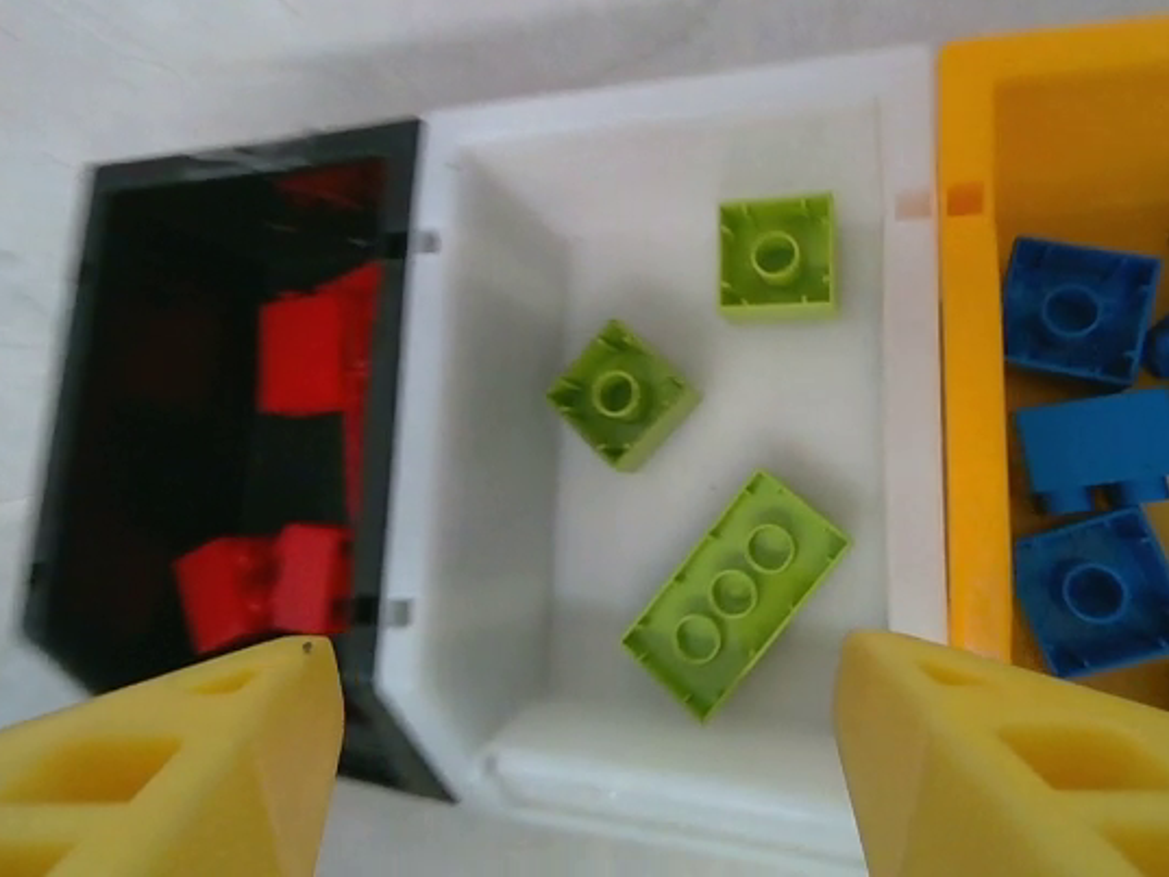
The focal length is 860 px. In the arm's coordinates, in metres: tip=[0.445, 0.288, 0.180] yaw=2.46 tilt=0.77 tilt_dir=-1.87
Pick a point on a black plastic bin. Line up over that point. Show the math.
Black plastic bin: pixel (146, 377)
Spot straight below the gripper: (775, 612)
Offset right in the image ≈ -0.187 m
Offset up in the image ≈ 0.073 m
Image right, in the arm's axes = (cos(yaw), sin(yaw)) = (cos(2.46), sin(2.46)) = (-0.777, 0.630)
Image up, in the arm's axes = (-sin(yaw), cos(yaw)) = (-0.630, -0.777)
Move = offset right * image right + offset up * image up = -0.187 * (-0.777, 0.630) + 0.073 * (-0.630, -0.777) = (0.099, -0.175) m
Goal = tip + move = (0.445, 0.288) + (0.099, -0.175) = (0.544, 0.113) m
Length of the move = sqrt(0.099^2 + (-0.175)^2) = 0.201 m
Lined up before the move (within 0.02 m)? 0.201 >= 0.02, so no
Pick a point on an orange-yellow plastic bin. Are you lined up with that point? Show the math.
Orange-yellow plastic bin: pixel (969, 399)
Spot straight below the gripper: (775, 612)
Offset right in the image ≈ 0.048 m
Offset up in the image ≈ 0.042 m
Image right, in the arm's axes = (cos(yaw), sin(yaw)) = (cos(2.46), sin(2.46)) = (-0.777, 0.630)
Image up, in the arm's axes = (-sin(yaw), cos(yaw)) = (-0.630, -0.777)
Move = offset right * image right + offset up * image up = 0.048 * (-0.777, 0.630) + 0.042 * (-0.630, -0.777) = (-0.064, -0.002) m
Goal = tip + move = (0.445, 0.288) + (-0.064, -0.002) = (0.381, 0.286) m
Length of the move = sqrt((-0.064)^2 + (-0.002)^2) = 0.064 m
Lined up (within 0.02 m)? 0.064 >= 0.02, so no
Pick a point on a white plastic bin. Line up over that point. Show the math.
White plastic bin: pixel (904, 486)
Spot straight below the gripper: (775, 612)
Offset right in the image ≈ 0.035 m
Offset up in the image ≈ 0.026 m
Image right, in the arm's axes = (cos(yaw), sin(yaw)) = (cos(2.46), sin(2.46)) = (-0.777, 0.630)
Image up, in the arm's axes = (-sin(yaw), cos(yaw)) = (-0.630, -0.777)
Move = offset right * image right + offset up * image up = 0.035 * (-0.777, 0.630) + 0.026 * (-0.630, -0.777) = (-0.044, 0.002) m
Goal = tip + move = (0.445, 0.288) + (-0.044, 0.002) = (0.401, 0.290) m
Length of the move = sqrt((-0.044)^2 + 0.002^2) = 0.044 m
Lined up before the move (within 0.02 m)? 0.044 >= 0.02, so no
